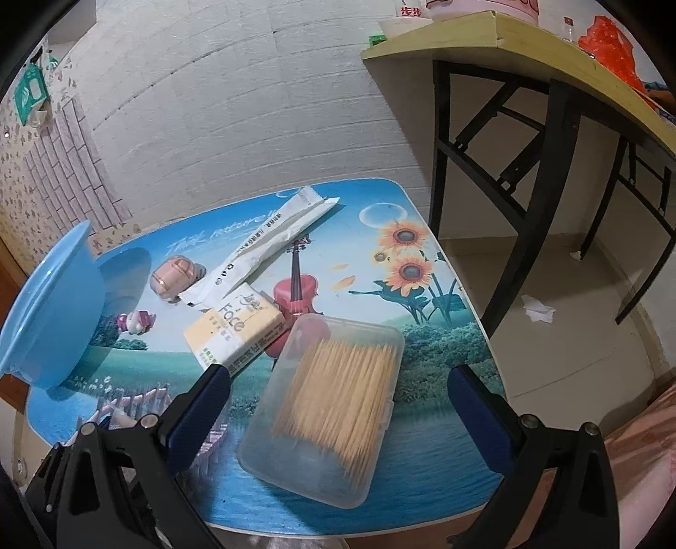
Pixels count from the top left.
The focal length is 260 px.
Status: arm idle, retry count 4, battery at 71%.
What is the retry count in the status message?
4

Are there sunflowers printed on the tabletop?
Yes, there are.

How far apart are the pink rounded earbud case at (173, 277) and the long white paper sachet at (270, 241) in real space, point to point?
Approx. 0.098 metres.

Tell me how far into the scene the long white paper sachet at (270, 241) sits, measured from the camera.
Approx. 0.227 metres.

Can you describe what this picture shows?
A gripper reaches over a small table with a colourful printed top, which holds several small household items and a blue basin, with a taller folding-leg table standing nearby on a tiled floor.

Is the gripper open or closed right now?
It is open.

Say which is more distant from the camera: the yellow-and-white tissue pack at (236, 330) or the pink rounded earbud case at (173, 277).
The pink rounded earbud case.

I want to know how far the spot at (249, 80) is from the camera.
Approx. 0.472 metres.

